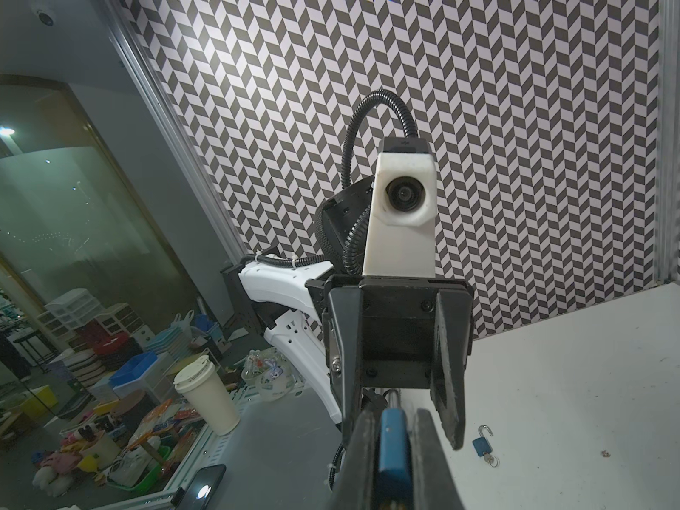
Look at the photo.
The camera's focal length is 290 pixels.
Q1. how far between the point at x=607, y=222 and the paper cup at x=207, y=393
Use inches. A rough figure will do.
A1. Approximately 41 in.

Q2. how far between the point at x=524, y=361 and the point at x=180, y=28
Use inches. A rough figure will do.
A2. Approximately 37 in.

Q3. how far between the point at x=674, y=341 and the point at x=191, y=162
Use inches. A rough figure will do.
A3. Approximately 41 in.

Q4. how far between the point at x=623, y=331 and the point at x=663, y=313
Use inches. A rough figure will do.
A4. Approximately 4 in.

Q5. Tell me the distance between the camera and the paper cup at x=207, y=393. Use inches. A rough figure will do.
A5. Approximately 29 in.

